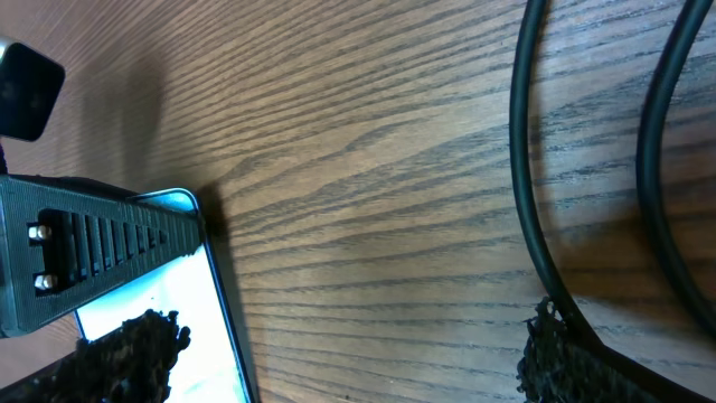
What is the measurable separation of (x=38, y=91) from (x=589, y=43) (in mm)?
234

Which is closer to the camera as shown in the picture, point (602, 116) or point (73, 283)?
point (602, 116)

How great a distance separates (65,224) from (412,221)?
154mm

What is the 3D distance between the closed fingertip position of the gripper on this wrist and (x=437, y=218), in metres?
0.053

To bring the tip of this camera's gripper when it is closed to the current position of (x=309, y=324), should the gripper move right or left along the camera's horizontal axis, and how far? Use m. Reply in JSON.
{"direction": "left", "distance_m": 0.021}

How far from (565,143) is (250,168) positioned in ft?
0.448

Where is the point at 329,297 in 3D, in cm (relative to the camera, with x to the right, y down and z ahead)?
(-1.1, 4.4, 16.4)

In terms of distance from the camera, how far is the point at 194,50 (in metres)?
0.191

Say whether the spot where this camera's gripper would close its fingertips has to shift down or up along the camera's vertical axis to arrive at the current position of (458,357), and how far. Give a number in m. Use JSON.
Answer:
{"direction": "down", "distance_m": 0.023}

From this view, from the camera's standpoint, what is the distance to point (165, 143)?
0.222m

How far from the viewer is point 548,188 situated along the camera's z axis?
0.107m

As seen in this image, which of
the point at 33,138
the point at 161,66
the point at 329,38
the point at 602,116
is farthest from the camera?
the point at 161,66

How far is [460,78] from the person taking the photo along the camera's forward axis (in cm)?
11.6

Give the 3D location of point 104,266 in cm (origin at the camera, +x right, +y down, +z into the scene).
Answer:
(-11.5, 3.1, 16.6)

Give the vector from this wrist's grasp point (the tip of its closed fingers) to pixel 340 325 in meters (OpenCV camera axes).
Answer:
(-0.006, 0.022, 0.069)

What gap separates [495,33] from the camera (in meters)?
0.108

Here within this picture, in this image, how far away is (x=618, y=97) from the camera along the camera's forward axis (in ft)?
0.308

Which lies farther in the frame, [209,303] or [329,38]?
[209,303]

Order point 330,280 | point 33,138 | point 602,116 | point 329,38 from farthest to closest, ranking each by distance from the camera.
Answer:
point 33,138, point 330,280, point 329,38, point 602,116

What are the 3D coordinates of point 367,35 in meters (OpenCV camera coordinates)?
(0.005, -0.060, 0.132)

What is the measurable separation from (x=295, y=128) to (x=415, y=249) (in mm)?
73

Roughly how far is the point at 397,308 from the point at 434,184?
53mm

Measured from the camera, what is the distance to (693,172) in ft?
0.289

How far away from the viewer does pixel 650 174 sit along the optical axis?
0.090 m

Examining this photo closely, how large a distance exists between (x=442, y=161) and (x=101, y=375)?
0.349 feet

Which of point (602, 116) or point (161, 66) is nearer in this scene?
point (602, 116)

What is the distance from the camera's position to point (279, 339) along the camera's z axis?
190mm
